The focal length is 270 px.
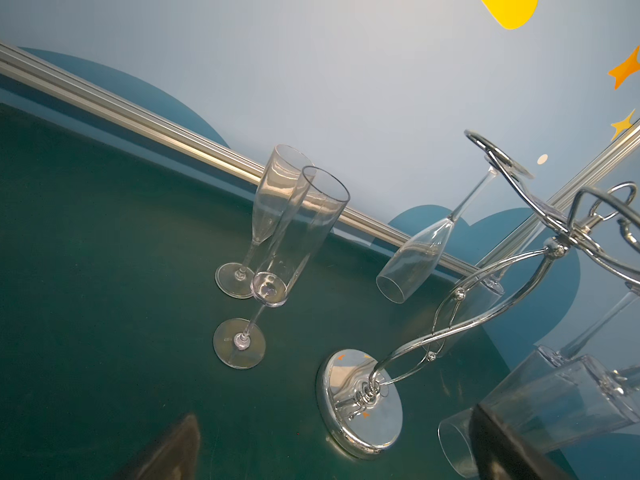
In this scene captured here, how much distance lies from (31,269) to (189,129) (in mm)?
309

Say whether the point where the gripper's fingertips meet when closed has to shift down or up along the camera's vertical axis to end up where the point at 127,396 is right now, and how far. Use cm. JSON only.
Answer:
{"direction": "down", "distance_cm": 8.2}

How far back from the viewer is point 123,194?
432 mm

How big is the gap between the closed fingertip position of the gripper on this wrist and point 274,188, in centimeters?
25.4

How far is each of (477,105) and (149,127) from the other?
2.006ft

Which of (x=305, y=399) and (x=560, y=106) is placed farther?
(x=560, y=106)

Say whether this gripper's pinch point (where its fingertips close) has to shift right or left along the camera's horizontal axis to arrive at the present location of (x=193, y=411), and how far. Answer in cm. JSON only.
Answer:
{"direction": "left", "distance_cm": 13.6}

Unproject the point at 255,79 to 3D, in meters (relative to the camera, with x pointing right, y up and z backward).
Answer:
(-0.107, 0.247, -0.481)

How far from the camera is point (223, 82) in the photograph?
0.48m

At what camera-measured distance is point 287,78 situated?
1.596 feet

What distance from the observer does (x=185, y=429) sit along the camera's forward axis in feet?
0.25

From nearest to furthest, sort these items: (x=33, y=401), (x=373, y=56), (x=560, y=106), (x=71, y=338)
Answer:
(x=33, y=401) → (x=71, y=338) → (x=373, y=56) → (x=560, y=106)

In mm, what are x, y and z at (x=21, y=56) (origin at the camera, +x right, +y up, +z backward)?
(-393, 226, -400)

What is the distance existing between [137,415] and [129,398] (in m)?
0.02

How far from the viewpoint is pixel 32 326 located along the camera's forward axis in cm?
26.2

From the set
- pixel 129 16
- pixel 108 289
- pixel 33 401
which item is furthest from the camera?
pixel 129 16

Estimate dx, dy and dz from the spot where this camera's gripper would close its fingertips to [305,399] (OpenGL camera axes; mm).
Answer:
(-23, -138, -252)

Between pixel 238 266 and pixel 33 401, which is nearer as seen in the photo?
pixel 33 401

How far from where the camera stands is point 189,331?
1.087 ft

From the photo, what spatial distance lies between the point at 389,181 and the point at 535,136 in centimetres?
35.1

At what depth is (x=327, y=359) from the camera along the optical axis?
0.40m

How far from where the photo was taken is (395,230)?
2.297 feet

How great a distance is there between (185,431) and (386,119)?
0.58 m

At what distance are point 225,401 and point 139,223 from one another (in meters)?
0.27

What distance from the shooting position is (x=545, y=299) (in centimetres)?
71.1

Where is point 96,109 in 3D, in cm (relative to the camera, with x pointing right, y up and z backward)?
(-32.4, 17.4, -42.5)

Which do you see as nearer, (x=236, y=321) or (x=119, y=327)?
(x=119, y=327)
